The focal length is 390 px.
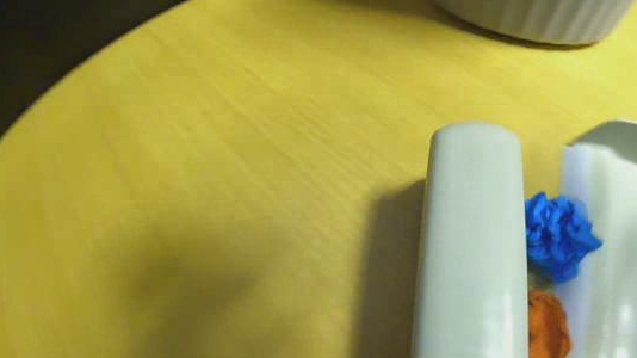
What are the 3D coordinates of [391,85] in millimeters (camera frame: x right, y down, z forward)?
(45, -72, 250)

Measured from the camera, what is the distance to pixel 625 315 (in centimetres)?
12.8

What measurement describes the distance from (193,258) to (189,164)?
0.231 ft

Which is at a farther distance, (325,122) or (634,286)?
(325,122)

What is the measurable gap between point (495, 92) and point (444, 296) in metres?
0.182

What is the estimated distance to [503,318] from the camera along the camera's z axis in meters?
0.095

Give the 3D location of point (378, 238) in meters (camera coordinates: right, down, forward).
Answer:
(0.030, 0.033, 0.186)

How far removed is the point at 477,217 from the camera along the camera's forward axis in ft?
0.384

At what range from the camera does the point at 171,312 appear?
18.6 centimetres

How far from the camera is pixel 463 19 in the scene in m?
0.273

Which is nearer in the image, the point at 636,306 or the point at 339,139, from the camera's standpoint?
the point at 636,306

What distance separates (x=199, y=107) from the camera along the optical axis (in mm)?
267

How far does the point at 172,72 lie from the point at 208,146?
0.377 feet

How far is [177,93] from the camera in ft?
0.928

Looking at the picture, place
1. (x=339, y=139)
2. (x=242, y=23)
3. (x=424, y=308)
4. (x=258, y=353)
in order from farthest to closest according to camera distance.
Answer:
1. (x=242, y=23)
2. (x=339, y=139)
3. (x=258, y=353)
4. (x=424, y=308)

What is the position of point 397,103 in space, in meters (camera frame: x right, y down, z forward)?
(0.048, -0.056, 0.239)

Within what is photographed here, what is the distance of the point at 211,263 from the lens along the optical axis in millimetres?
196

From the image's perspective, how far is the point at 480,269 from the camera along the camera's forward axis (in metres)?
0.106

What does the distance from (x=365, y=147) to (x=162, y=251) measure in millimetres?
136

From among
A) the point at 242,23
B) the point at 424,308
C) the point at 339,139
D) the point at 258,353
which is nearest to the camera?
the point at 424,308

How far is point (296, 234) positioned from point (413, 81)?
0.140m

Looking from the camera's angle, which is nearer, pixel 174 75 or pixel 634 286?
pixel 634 286

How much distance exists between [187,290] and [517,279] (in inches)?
6.42
